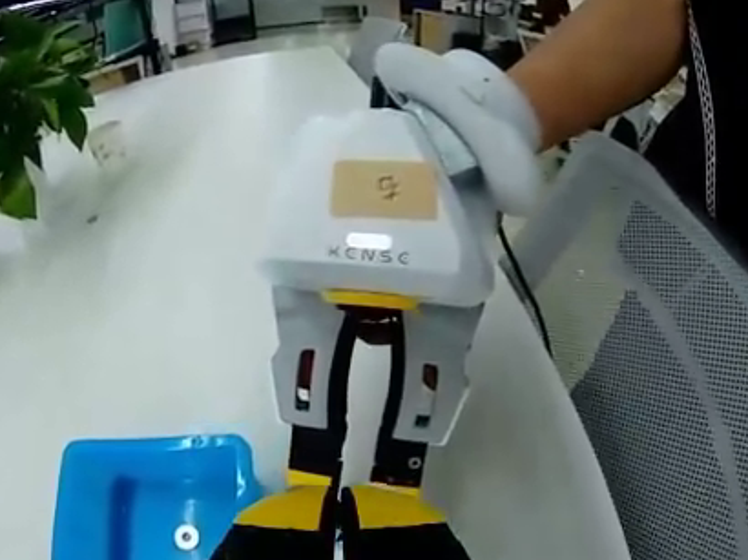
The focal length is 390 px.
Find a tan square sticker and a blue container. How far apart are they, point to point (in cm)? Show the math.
Tan square sticker: pixel (371, 190), depth: about 8.8 cm
Blue container: pixel (128, 493), depth: about 21.1 cm
Offset in the image plane: about 21.1 cm
Depth offset = 21.1 - 8.8 = 12.3 cm
Total distance = sqrt(offset in the image plane^2 + depth offset^2) = sqrt(21.1^2 + 12.3^2) = 24.4 cm
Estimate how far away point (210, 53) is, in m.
4.21
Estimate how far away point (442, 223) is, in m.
0.09
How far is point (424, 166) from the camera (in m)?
0.09
